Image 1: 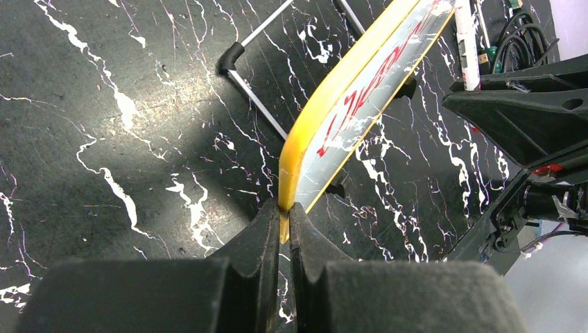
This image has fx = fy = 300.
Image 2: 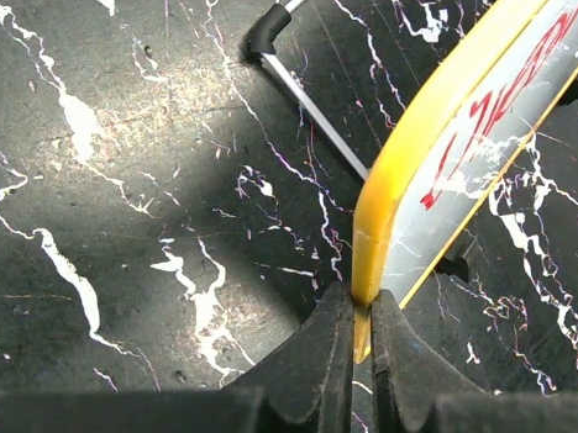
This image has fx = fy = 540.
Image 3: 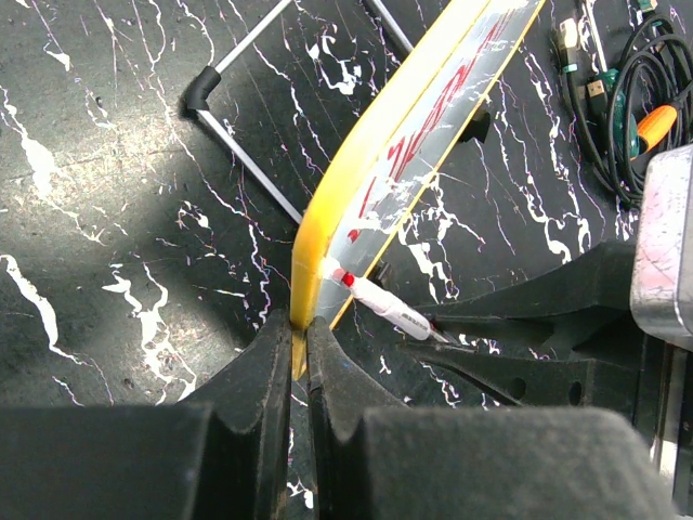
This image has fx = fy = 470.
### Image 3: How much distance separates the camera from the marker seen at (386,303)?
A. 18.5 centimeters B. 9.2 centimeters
A

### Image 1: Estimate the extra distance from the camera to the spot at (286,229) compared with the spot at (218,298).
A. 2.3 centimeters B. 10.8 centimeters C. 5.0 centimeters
B

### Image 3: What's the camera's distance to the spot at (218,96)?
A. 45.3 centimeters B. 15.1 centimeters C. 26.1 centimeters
C

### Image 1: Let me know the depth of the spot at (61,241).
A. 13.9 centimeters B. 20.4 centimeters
B

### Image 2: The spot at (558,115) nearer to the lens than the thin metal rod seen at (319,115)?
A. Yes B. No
B

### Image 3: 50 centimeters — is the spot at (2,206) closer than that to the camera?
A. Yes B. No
A

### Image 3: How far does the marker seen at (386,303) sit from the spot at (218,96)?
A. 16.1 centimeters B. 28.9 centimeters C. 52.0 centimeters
A

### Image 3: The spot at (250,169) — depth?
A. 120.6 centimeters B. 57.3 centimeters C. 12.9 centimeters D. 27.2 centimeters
D

